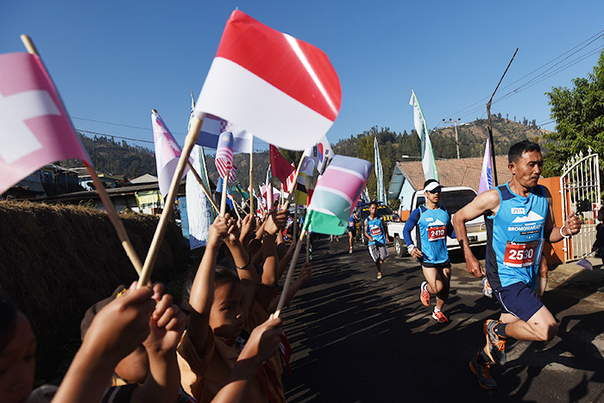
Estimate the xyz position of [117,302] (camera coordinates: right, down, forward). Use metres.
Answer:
(-0.47, 0.26, 1.01)

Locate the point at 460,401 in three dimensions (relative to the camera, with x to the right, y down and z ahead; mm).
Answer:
(1368, 1730, 3398)

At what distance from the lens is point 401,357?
4.59 m

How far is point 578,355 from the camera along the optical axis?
13.2 feet

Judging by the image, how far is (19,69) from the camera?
3.48 ft

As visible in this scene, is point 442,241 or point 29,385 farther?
point 442,241

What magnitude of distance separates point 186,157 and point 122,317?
472 mm

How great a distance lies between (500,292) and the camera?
360 centimetres

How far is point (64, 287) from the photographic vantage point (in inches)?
232

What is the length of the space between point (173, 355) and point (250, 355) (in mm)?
334

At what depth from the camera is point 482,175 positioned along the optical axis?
920 cm

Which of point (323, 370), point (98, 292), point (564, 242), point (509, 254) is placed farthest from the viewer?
point (564, 242)

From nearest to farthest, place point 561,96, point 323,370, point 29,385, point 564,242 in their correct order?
point 29,385 < point 323,370 < point 564,242 < point 561,96

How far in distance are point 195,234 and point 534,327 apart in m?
4.69

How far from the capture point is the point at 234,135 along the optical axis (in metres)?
4.80

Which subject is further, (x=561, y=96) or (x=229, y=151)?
(x=561, y=96)

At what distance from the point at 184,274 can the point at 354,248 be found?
923cm

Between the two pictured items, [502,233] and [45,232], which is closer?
[502,233]

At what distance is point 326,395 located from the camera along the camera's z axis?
388 cm

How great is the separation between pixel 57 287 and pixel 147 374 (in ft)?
17.4

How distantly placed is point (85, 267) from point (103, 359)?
6848 mm

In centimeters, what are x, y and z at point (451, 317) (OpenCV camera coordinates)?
(224, 174, 587)

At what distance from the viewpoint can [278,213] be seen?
10.6ft
